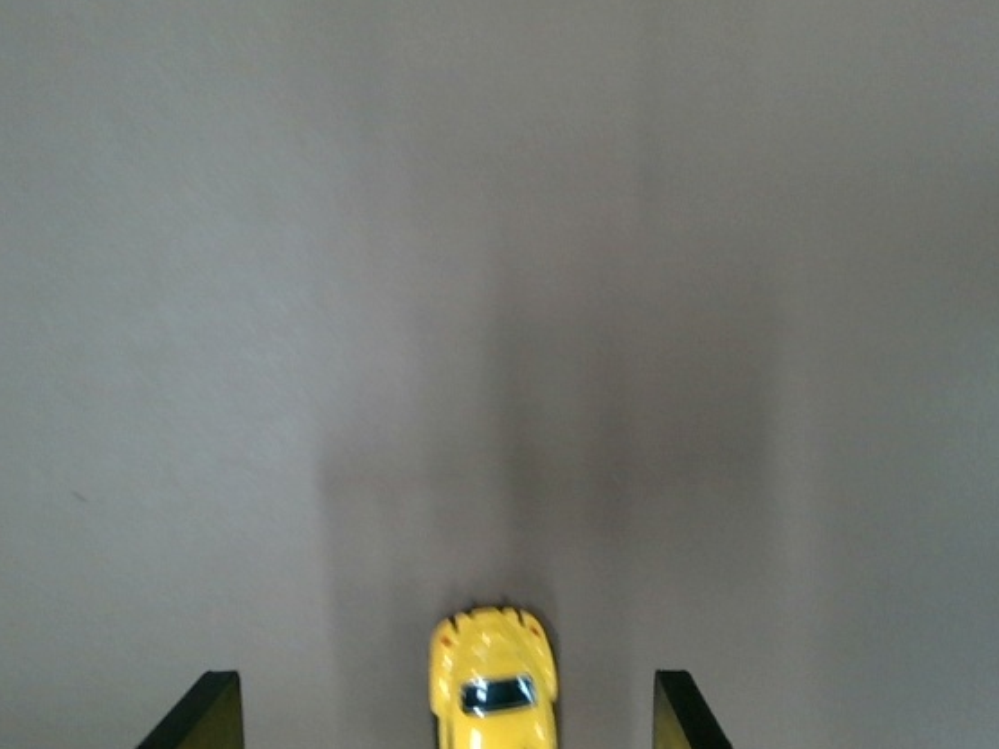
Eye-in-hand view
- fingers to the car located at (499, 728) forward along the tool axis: 56 millimetres
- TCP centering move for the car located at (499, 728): Right 12 millimetres / down 42 millimetres
